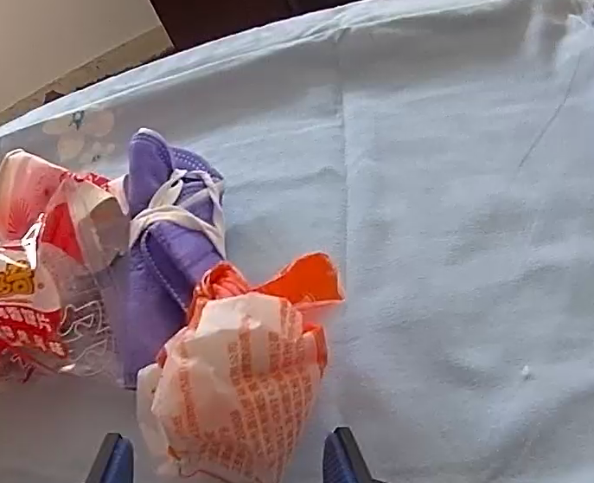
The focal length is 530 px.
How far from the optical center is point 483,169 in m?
0.196

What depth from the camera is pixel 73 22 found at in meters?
1.332

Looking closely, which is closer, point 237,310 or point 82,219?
point 237,310

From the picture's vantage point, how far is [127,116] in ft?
0.900

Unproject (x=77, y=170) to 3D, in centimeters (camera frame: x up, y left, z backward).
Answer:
(4.1, 11.9, -27.4)

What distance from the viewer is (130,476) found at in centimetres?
10.7

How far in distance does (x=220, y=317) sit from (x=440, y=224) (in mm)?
97

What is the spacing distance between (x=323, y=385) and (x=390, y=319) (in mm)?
30

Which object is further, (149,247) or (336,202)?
(336,202)

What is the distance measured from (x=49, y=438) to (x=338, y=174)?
15.2cm

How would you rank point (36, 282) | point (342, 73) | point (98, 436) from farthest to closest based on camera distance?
point (342, 73), point (98, 436), point (36, 282)

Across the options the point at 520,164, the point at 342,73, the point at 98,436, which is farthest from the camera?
the point at 342,73

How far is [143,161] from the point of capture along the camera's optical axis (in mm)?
197

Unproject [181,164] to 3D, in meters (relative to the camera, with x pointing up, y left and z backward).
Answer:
(0.032, 0.046, -0.210)

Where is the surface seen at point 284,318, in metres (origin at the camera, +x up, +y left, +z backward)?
(-0.018, 0.003, -0.123)

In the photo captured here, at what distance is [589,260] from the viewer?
0.158 meters

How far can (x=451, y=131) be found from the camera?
0.212 metres

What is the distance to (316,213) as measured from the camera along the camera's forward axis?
20.5 centimetres

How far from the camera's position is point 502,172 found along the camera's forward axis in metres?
0.192

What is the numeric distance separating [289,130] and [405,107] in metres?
0.054

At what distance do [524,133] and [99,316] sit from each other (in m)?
0.175

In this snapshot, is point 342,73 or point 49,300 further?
point 342,73

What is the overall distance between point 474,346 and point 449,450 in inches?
1.30
